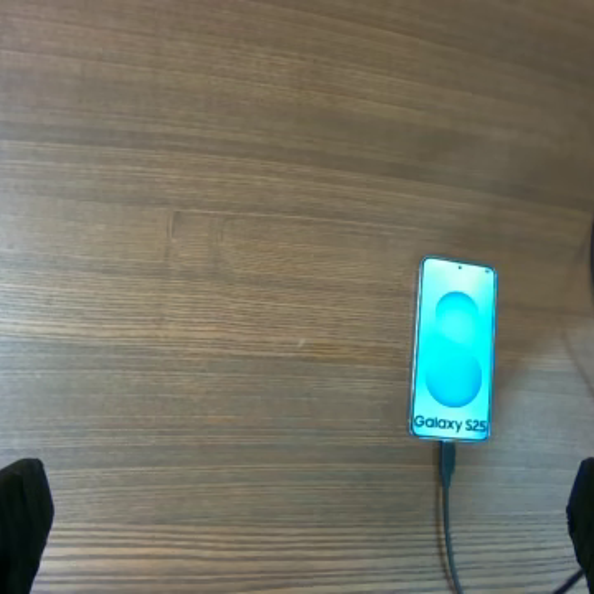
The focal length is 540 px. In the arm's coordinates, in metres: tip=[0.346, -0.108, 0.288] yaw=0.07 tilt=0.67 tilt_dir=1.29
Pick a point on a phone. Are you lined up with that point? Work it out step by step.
Phone: pixel (451, 398)
Spot straight below the gripper: (201, 411)
Offset right in the image ≈ 0.196 m
Offset up in the image ≈ 0.010 m
Image right, in the arm's axes = (cos(yaw), sin(yaw)) = (cos(0.07), sin(0.07)) = (0.998, 0.070)
Image up, in the arm's axes = (-sin(yaw), cos(yaw)) = (-0.070, 0.998)
Move = offset right × image right + offset up × image up = 0.196 × (0.998, 0.070) + 0.010 × (-0.070, 0.998) = (0.195, 0.024) m
New position = tip + move = (0.346, -0.108) + (0.195, 0.024) = (0.541, -0.084) m
Distance to move = √(0.195² + 0.024²) = 0.196 m
Lined up (within 0.02 m)? 0.196 ≥ 0.02, so no
